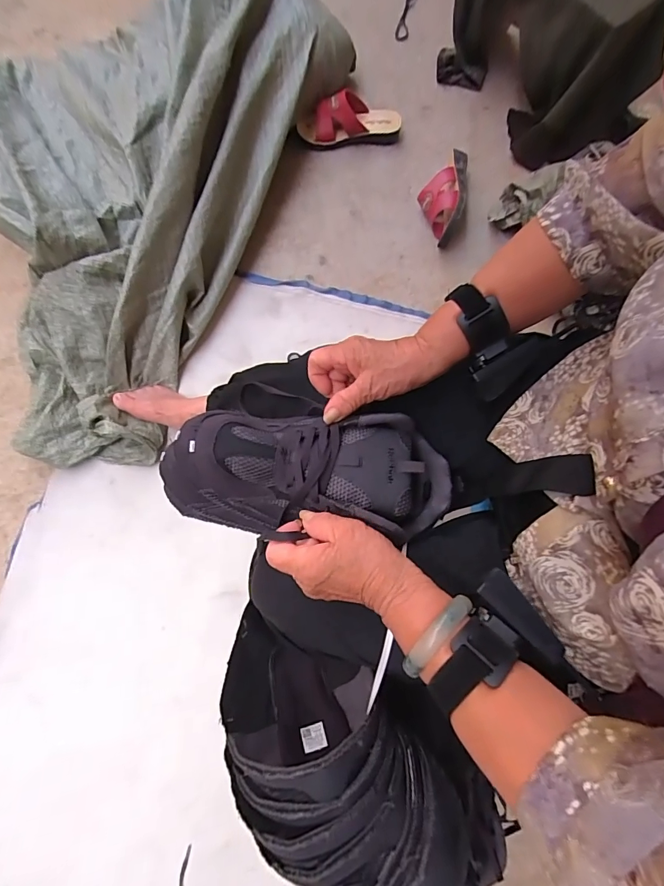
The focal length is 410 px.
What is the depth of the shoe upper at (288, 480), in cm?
40.5
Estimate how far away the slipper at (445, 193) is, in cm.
87.2
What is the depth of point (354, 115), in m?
0.866
